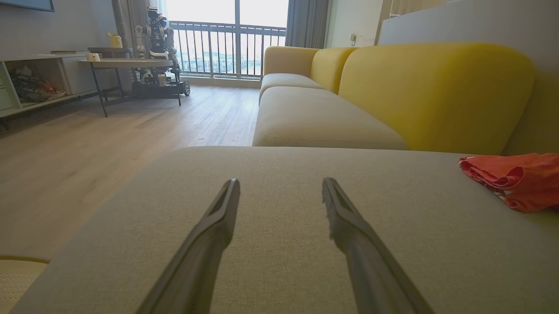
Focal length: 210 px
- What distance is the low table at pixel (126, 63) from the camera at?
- 187.5 cm
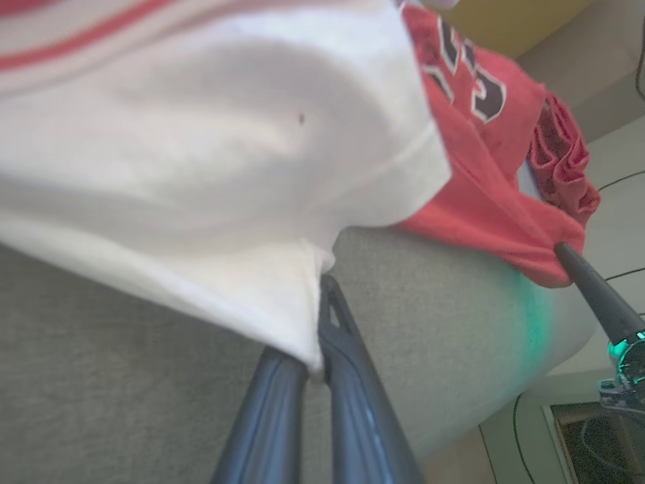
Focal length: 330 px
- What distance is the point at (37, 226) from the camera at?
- 6.8 cm
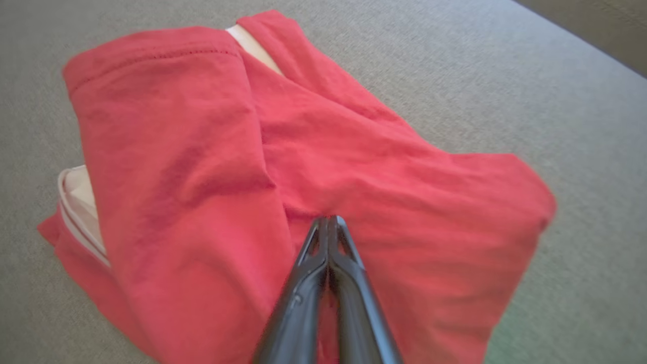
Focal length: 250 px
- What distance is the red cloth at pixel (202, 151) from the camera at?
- 10.5 cm
